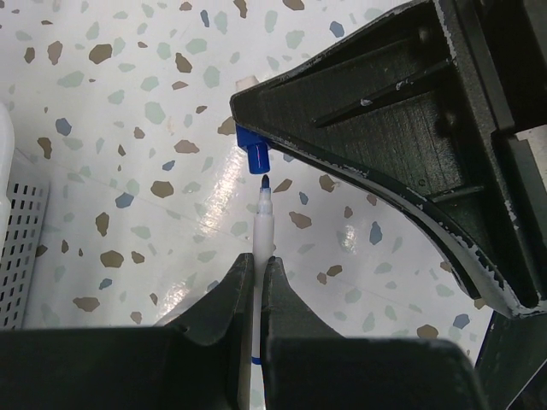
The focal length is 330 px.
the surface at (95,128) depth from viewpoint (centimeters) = 28.0
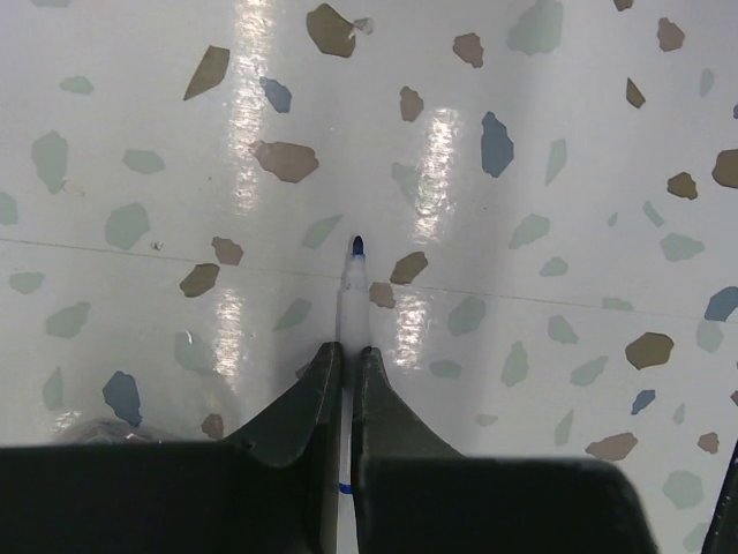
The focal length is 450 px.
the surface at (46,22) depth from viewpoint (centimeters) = 12.2
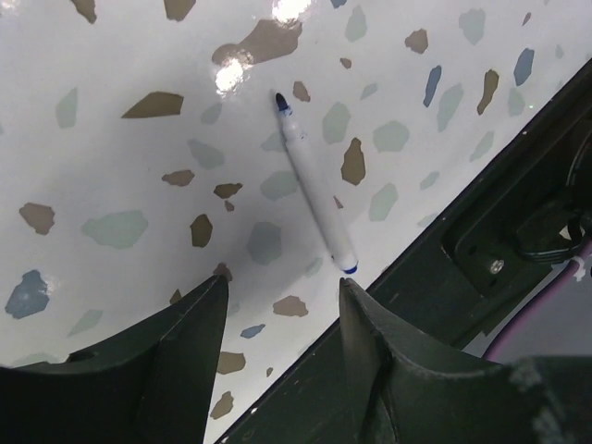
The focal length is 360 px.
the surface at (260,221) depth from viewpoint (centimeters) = 14.6
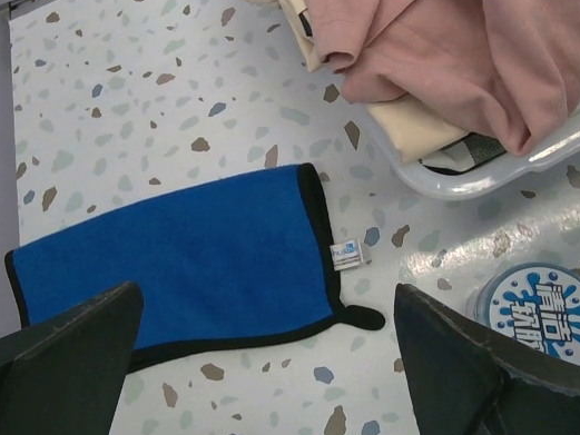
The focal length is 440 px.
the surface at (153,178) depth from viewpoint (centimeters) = 41.6
